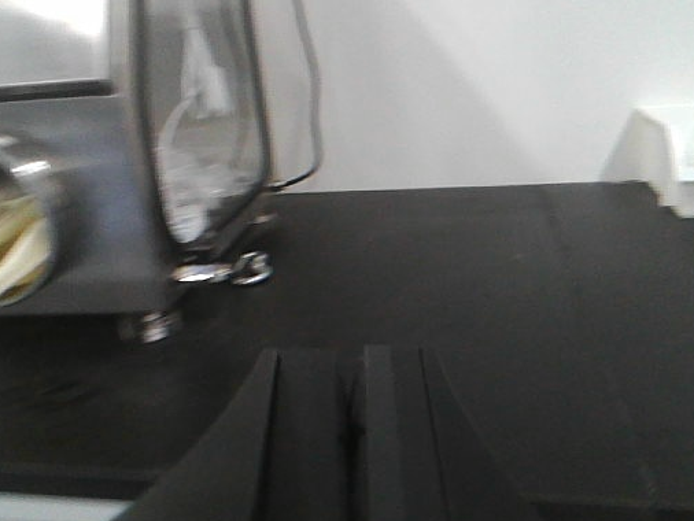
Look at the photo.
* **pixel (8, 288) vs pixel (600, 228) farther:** pixel (600, 228)
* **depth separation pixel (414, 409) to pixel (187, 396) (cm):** 43.5
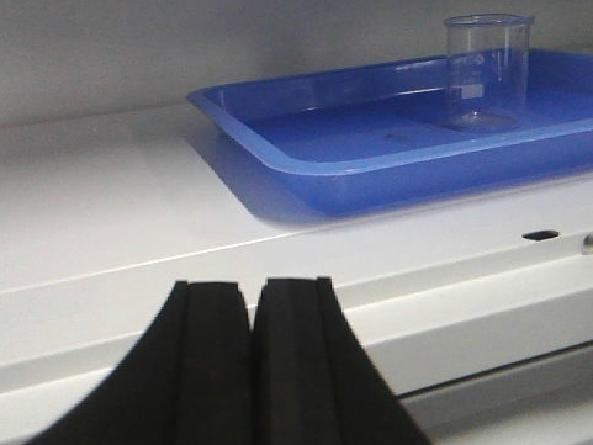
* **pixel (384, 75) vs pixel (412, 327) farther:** pixel (384, 75)
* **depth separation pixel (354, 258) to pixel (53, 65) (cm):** 28.2
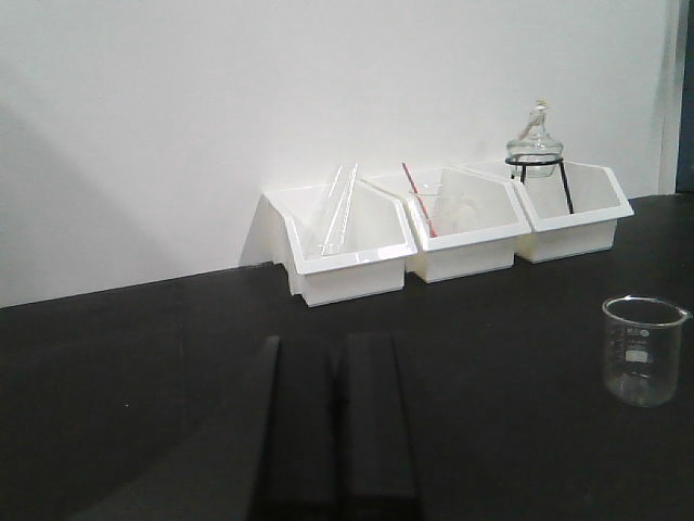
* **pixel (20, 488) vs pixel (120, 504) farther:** pixel (20, 488)
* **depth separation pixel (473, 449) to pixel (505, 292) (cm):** 26.2
